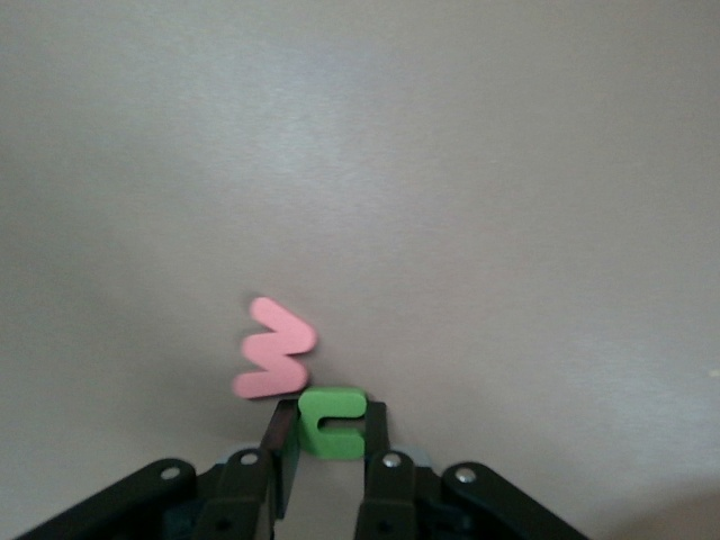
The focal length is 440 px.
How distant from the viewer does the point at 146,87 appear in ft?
0.551

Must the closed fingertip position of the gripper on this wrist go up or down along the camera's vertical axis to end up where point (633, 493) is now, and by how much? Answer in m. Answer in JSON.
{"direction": "down", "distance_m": 0.023}

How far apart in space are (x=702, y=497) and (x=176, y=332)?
0.206 meters

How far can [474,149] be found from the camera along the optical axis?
0.168 meters

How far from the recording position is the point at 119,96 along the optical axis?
0.550 ft

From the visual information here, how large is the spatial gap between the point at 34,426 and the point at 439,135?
0.614 ft

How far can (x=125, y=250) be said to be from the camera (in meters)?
0.164

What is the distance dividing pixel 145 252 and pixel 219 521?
0.109 meters

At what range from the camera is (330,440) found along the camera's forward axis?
0.151 meters

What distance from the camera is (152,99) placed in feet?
0.550

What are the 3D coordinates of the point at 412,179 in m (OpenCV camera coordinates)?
(0.019, -0.035, 0.167)

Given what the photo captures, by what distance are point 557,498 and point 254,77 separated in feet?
0.647

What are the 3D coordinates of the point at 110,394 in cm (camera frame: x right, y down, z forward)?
(-9.4, 4.6, 16.1)

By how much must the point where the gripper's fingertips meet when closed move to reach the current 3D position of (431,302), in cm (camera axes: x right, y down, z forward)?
(3.7, -4.8, 0.0)

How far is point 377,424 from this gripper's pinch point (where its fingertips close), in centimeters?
2.9

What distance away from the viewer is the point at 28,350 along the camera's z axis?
16.1 cm

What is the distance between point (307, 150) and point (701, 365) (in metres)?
0.171

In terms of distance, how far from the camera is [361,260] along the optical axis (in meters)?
0.165

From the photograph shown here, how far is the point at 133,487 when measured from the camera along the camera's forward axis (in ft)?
0.345

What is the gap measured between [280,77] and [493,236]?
0.103 metres

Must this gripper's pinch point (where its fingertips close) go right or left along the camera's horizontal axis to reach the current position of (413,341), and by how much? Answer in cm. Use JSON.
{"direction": "right", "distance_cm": 3.0}

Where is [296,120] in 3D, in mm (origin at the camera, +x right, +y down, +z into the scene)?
(-26, -58, 168)
